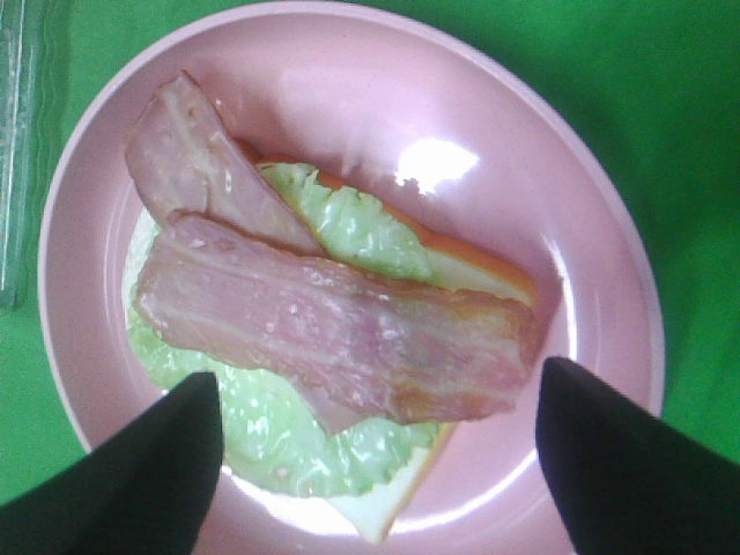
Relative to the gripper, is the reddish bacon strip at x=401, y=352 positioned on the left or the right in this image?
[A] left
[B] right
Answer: B
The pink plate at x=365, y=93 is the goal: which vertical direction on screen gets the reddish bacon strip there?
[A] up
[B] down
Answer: A
